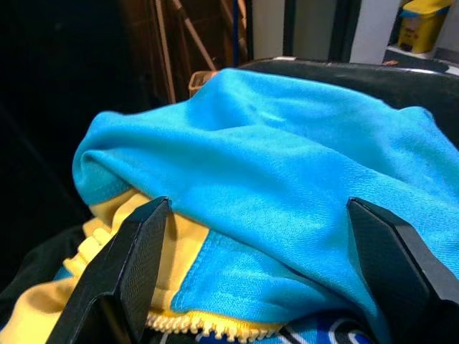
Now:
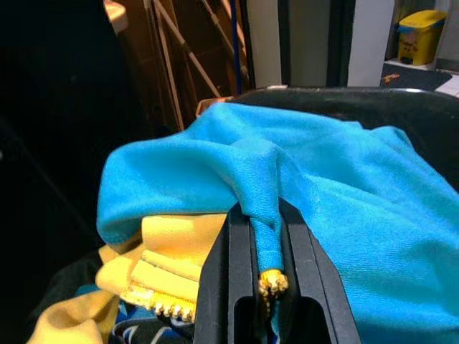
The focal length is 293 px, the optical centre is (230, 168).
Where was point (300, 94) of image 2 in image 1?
[310, 67]
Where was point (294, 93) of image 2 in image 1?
[303, 66]
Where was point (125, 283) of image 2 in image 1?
hidden
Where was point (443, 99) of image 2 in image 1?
out of view
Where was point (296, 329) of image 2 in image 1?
on the gripper
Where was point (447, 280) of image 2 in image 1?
out of view
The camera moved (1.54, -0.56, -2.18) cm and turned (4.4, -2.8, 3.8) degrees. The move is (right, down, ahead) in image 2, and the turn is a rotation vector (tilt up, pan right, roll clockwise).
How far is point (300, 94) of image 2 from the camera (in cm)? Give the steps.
Same point in image 1: (310, 67)
Lens distortion: small
With the camera's turn undone = (310, 67) rotated by (-4.4, 2.8, -3.8) degrees = (317, 85)
Shift in x = 317 - 300 = 17 px
Pixels from centre = 317 - 230 = 87 px
Depth = (focal length × move right - pixels from centre × move ahead) / shift = (293 × 1.54 - 87 × (-2.18)) / 17 = (451.22 - (-189.66)) / 17 = 640.88 / 17 = 37.7 cm
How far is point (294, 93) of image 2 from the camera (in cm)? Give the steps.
Same point in image 1: (303, 66)
Lens distortion: small
With the camera's turn undone = (303, 66) rotated by (-4.4, 2.8, -3.8) degrees = (310, 85)
Shift in x = 310 - 294 = 16 px
Pixels from centre = 310 - 230 = 80 px
Depth = (focal length × move right - pixels from centre × move ahead) / shift = (293 × 1.54 - 80 × (-2.18)) / 16 = (451.22 - (-174.4)) / 16 = 625.62 / 16 = 39.1 cm
